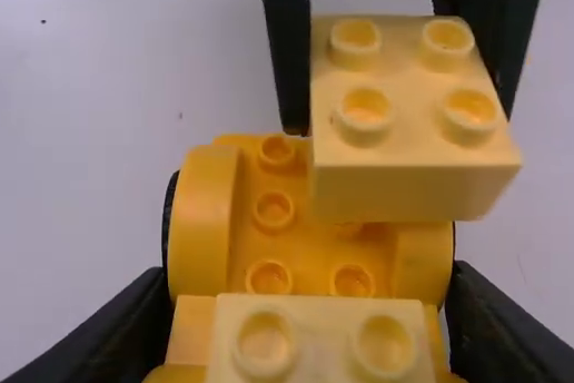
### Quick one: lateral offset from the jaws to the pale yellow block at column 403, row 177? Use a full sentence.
The side offset from the fingertips to the pale yellow block at column 403, row 177 works out to 15 mm right.

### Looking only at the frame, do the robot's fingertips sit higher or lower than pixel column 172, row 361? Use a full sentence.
In the frame, the robot's fingertips appear higher than pixel column 172, row 361.

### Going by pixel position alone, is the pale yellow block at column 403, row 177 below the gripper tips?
No.

